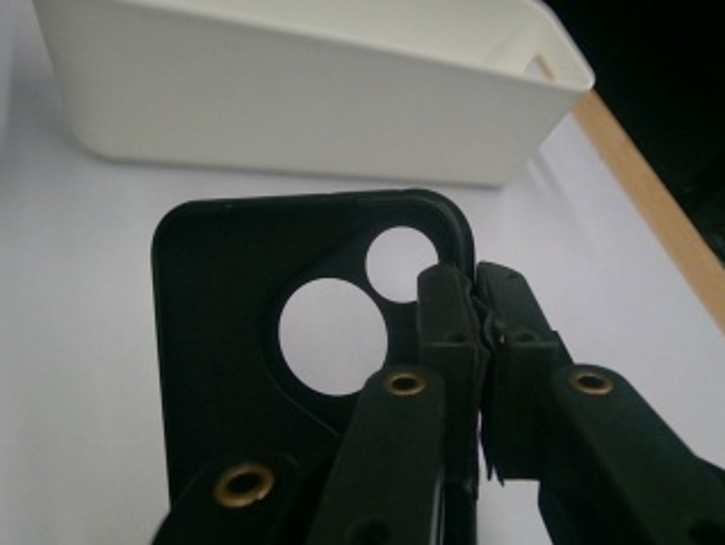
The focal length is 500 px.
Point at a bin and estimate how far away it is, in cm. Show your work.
Position in the image: (283, 103)
Edges: (64, 93), (584, 93)
Size in pixels = 584 − 64 = 520 px
Real size ≈ 26.3 cm
Depth = focal length × real size ÷ size in pixels = 500 × 26.3 ÷ 520 = 25.3 cm
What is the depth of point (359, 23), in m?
0.39
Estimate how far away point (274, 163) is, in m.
0.28
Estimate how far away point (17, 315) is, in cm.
19.7
